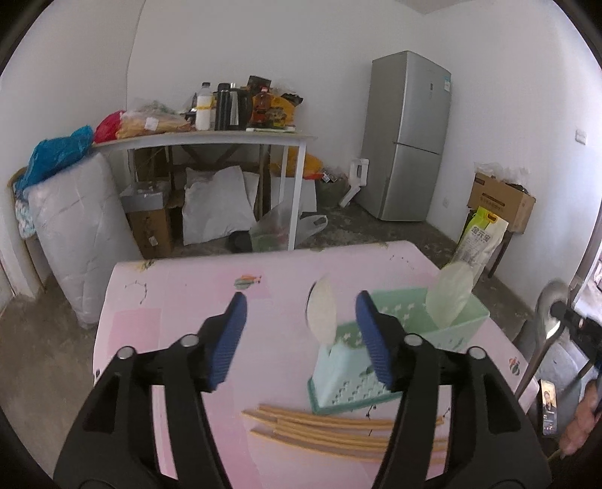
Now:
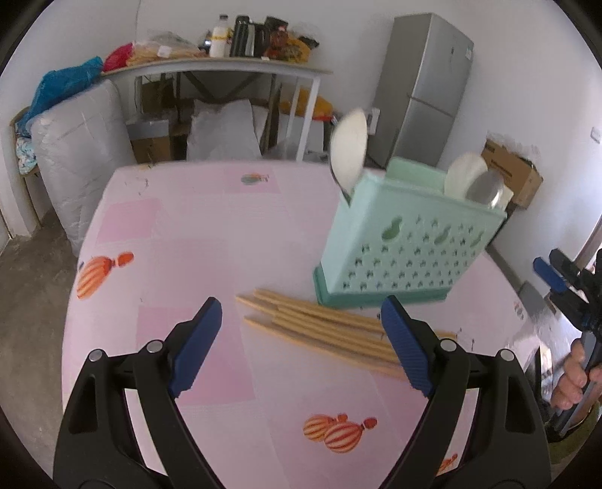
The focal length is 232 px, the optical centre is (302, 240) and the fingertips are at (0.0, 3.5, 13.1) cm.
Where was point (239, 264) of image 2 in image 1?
[241, 382]
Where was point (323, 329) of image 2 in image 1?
[318, 435]
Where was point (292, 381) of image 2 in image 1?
[293, 476]
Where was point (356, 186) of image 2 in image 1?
[333, 347]
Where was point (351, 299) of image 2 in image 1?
[341, 407]
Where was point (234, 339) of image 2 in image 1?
[243, 449]
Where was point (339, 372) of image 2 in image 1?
[333, 466]
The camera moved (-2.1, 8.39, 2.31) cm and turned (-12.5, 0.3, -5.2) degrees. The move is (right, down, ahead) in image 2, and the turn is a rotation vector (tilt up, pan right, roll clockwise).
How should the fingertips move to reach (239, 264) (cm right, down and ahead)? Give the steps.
In image 1: (241, 382)
Lens distortion: too large to triangulate
Depth by eye ~ 24.4 cm
Right of the camera ~ -6.9 cm
Down from the camera ~ 2.6 cm
From the fingertips = (right, down, depth) - fingertips = (-6.9, 2.6, 24.4) - (0.0, 3.5, 13.1) = (-6.9, -0.9, 11.3) cm
Would closing now pinch that exact spot? no
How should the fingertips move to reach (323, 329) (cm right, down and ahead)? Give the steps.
In image 1: (318, 435)
Lens distortion: too large to triangulate
Depth by eye ~ 20.1 cm
Right of the camera ~ 1.9 cm
Down from the camera ~ 8.2 cm
From the fingertips = (right, down, depth) - fingertips = (1.9, 8.2, 20.1) - (0.0, 3.5, 13.1) = (1.9, 4.7, 7.0) cm
Would closing now pinch that exact spot? no
